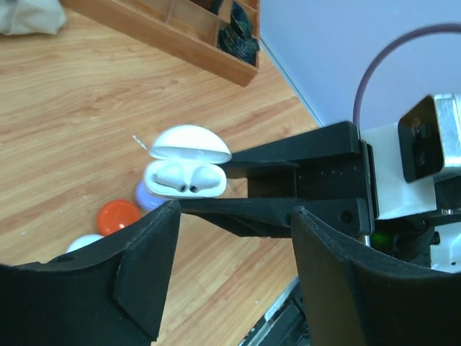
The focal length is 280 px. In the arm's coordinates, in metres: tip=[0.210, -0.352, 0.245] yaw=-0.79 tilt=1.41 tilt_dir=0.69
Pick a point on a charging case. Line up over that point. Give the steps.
Charging case: pixel (189, 145)
Spot straight below the gripper: (137, 275)
Error right in the image ~ -0.029 m (as if seen from straight overhead; perspective puts the point's pixel right of the landing spot)
Error up in the image ~ 0.030 m
Image right, in the arm's axes = (cos(yaw), sin(yaw)) = (cos(-0.79), sin(-0.79)) = (0.704, -0.710)
Image up, in the arm's axes = (-sin(yaw), cos(yaw)) = (0.710, 0.704)
Move = error right * image right + error up * image up = -0.029 * (0.704, -0.710) + 0.030 * (0.710, 0.704) = (0.001, 0.042) m
Goal = tip + move = (0.210, -0.352) + (0.001, 0.042) = (0.211, -0.310) m
Length of the move = sqrt(0.001**2 + 0.042**2) = 0.042 m
Already lined up (within 0.02 m)? 0.042 >= 0.02, so no
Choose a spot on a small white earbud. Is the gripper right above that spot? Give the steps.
Small white earbud: pixel (205, 179)
Spot straight below the gripper: (137, 275)
Error right in the image ~ -0.013 m (as if seen from straight overhead; perspective puts the point's pixel right of the landing spot)
Error up in the image ~ 0.020 m
Image right, in the arm's axes = (cos(yaw), sin(yaw)) = (cos(-0.79), sin(-0.79)) = (0.704, -0.710)
Image up, in the arm's axes = (-sin(yaw), cos(yaw)) = (0.710, 0.704)
Move = error right * image right + error up * image up = -0.013 * (0.704, -0.710) + 0.020 * (0.710, 0.704) = (0.005, 0.023) m
Goal = tip + move = (0.210, -0.352) + (0.005, 0.023) = (0.215, -0.329) m
Length of the move = sqrt(0.005**2 + 0.023**2) = 0.024 m
Lined up (within 0.02 m)? 0.024 >= 0.02, so no
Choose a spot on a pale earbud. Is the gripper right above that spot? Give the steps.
Pale earbud: pixel (170, 176)
Spot straight below the gripper: (137, 275)
Error right in the image ~ -0.033 m (as if seen from straight overhead; perspective puts the point's pixel right of the landing spot)
Error up in the image ~ 0.018 m
Image right, in the arm's axes = (cos(yaw), sin(yaw)) = (cos(-0.79), sin(-0.79)) = (0.704, -0.710)
Image up, in the arm's axes = (-sin(yaw), cos(yaw)) = (0.710, 0.704)
Move = error right * image right + error up * image up = -0.033 * (0.704, -0.710) + 0.018 * (0.710, 0.704) = (-0.010, 0.036) m
Goal = tip + move = (0.210, -0.352) + (-0.010, 0.036) = (0.200, -0.316) m
Length of the move = sqrt((-0.010)**2 + 0.036**2) = 0.037 m
Lined up (within 0.02 m)? 0.037 >= 0.02, so no
